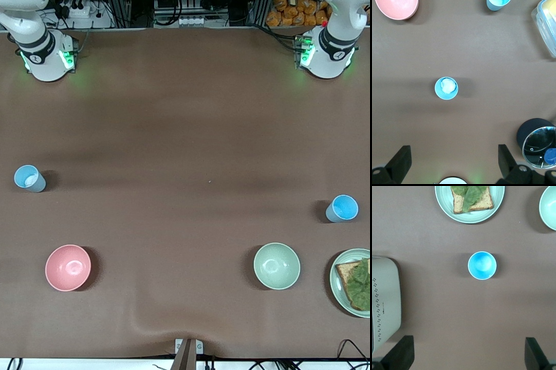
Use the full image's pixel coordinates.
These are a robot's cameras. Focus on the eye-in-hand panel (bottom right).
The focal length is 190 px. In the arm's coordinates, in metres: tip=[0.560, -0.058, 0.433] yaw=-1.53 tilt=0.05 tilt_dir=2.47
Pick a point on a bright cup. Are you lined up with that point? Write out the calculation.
Bright cup: pixel (482, 265)
Spot straight below the gripper: (482, 278)
Gap right in the image ≈ 0.000 m
Gap up in the image ≈ 0.042 m
Image right, in the arm's axes = (cos(yaw), sin(yaw)) = (cos(-1.53), sin(-1.53)) = (0.041, -0.999)
Image up, in the arm's axes = (-sin(yaw), cos(yaw)) = (0.999, 0.041)
Move = gap right × image right + gap up × image up = 0.000 × (0.041, -0.999) + 0.042 × (0.999, 0.041) = (0.042, 0.002) m
Target = tip + move = (0.560, -0.058) + (0.042, 0.002) = (0.602, -0.056) m
Distance to move = √(0.042² + 0.002²) = 0.042 m
Lined up (within 0.02 m)? 0.042 ≥ 0.02, so no
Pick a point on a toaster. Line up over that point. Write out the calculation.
Toaster: pixel (378, 303)
Spot straight below the gripper: (482, 278)
Gap right in the image ≈ -0.260 m
Gap up in the image ≈ -0.039 m
Image right, in the arm's axes = (cos(yaw), sin(yaw)) = (cos(-1.53), sin(-1.53)) = (0.041, -0.999)
Image up, in the arm's axes = (-sin(yaw), cos(yaw)) = (0.999, 0.041)
Move = gap right × image right + gap up × image up = -0.260 × (0.041, -0.999) + (-0.039) × (0.999, 0.041) = (-0.050, 0.258) m
Target = tip + move = (0.560, -0.058) + (-0.050, 0.258) = (0.510, 0.200) m
Distance to move = √((-0.050)² + 0.258²) = 0.263 m
Already lined up (within 0.02 m)? 0.263 ≥ 0.02, so no
